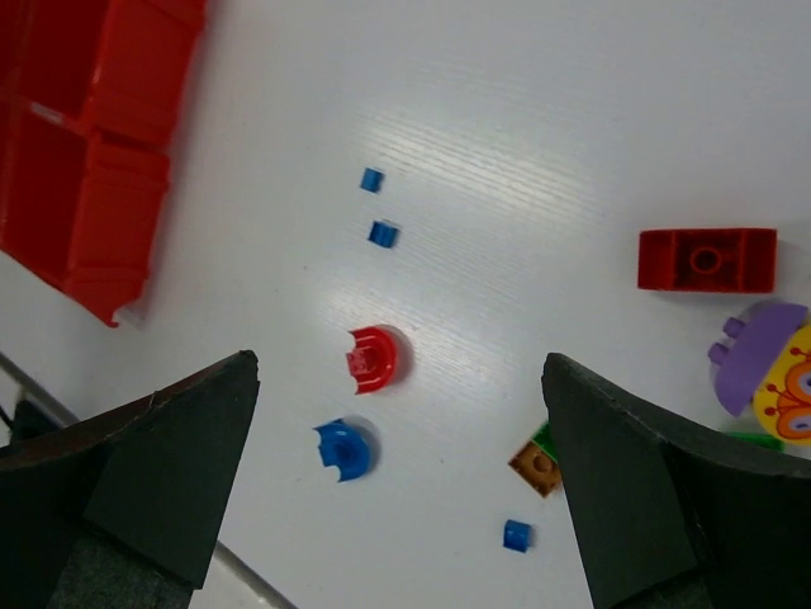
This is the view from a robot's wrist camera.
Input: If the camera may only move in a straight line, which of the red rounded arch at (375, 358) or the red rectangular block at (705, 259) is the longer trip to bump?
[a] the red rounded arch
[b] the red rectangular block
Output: [a]
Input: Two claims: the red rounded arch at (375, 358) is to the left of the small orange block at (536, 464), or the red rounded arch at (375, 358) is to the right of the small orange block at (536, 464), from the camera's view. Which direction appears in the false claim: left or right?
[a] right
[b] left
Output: [a]
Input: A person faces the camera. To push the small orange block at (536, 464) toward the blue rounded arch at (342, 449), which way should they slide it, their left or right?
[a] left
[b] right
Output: [b]
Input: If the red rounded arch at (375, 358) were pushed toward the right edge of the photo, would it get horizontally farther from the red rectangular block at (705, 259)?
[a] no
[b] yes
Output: [a]
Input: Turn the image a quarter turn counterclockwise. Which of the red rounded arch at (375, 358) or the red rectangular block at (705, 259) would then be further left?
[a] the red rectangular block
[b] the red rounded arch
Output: [a]
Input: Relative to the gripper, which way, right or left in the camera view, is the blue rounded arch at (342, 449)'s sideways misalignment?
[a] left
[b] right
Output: [a]
